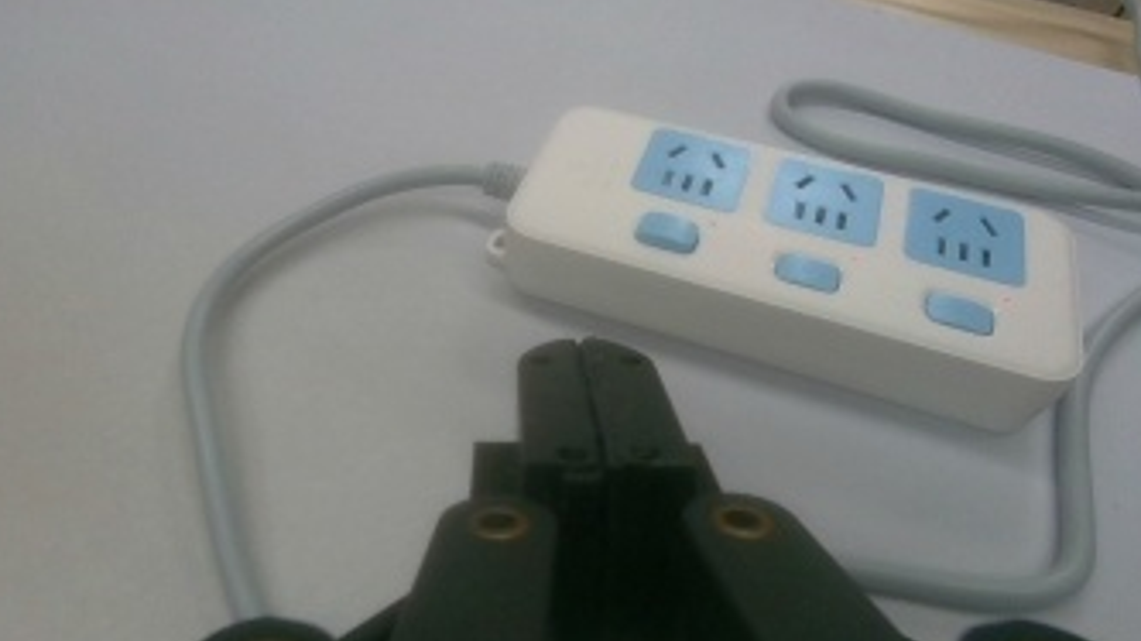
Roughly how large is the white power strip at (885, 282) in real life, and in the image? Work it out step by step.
True size ≈ 16.3 cm
Edge pixels: (526, 180), (1080, 338)
Size in pixels = √((1080 − 526)² + (338 − 180)²) = 576 px
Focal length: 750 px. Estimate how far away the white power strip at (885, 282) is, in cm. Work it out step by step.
Distance = focal length × true size / size in pixels = 750 × 16.3 / 576 = 21.2 cm
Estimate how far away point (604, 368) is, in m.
0.12
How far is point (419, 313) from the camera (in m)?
0.24
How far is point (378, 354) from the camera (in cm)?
23.4
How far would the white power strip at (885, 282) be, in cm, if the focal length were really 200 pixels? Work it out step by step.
Distance = focal length × true size / size in pixels = 200 × 16.3 / 576 = 5.7 cm
